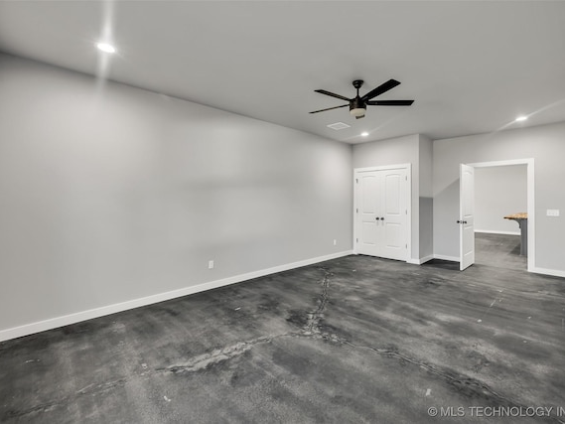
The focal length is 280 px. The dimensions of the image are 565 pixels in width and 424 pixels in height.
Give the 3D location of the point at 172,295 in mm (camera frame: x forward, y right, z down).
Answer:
(3922, -1502, 1143)

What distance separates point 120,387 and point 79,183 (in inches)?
87.3

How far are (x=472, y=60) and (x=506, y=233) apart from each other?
10298 mm

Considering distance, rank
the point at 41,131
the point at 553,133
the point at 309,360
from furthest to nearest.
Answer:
the point at 553,133
the point at 41,131
the point at 309,360

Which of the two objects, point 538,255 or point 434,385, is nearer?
point 434,385

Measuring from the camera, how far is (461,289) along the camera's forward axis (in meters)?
4.17

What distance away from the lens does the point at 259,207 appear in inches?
195

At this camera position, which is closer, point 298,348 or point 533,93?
point 298,348

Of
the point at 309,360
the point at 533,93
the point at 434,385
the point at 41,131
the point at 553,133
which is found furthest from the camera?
the point at 553,133

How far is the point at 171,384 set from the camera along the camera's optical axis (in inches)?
82.8

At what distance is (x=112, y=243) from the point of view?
3418 millimetres

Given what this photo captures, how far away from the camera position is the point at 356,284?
4472mm

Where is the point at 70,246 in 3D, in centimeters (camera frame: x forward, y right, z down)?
(314, -229, 38)

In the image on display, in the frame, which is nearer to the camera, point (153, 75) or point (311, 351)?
point (311, 351)

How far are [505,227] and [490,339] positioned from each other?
33.6 ft

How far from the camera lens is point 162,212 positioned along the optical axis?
3.82 meters

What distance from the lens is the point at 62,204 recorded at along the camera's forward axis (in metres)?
3.10

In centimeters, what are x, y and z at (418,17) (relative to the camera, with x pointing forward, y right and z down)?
(216, 106, -151)

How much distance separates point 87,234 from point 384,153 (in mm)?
5686

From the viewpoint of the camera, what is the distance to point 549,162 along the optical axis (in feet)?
15.9

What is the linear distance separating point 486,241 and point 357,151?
18.3 feet

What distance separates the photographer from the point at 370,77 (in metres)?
3.20

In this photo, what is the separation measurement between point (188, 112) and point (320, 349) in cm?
350
